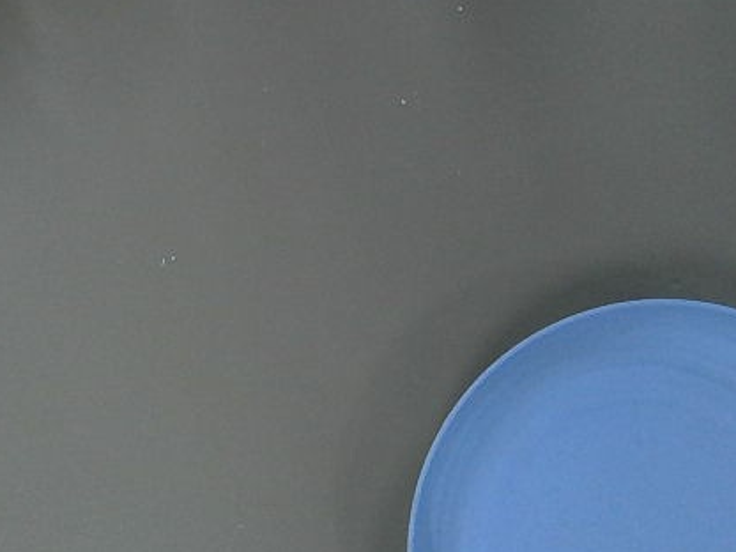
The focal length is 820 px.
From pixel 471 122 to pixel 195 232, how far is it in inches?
5.52

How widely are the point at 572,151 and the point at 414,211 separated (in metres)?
0.079

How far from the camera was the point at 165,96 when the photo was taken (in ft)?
1.279

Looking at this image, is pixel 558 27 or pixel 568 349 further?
pixel 558 27

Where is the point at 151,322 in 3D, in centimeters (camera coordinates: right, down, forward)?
(-10.2, 2.2, 38.1)

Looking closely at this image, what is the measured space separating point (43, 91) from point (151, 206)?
0.076 m

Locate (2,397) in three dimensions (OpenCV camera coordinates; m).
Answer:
(-0.172, 0.057, 0.372)

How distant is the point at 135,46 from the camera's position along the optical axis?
0.391 m

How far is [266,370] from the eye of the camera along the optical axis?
38.3 cm

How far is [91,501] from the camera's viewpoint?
37.1 cm

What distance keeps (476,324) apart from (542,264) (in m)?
0.042

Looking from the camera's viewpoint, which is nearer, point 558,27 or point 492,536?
point 492,536

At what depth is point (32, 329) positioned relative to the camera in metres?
0.376

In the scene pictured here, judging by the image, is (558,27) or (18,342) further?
(558,27)

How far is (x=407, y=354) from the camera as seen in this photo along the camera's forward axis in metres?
0.389

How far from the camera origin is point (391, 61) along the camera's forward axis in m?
0.400

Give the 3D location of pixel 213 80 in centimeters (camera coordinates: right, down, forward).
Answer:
(-7.4, -9.3, 39.2)

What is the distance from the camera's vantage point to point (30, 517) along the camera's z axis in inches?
14.50

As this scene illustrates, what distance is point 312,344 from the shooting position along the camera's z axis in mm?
386

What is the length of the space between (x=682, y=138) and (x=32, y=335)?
1.049 ft

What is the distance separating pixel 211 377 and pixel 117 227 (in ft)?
0.276
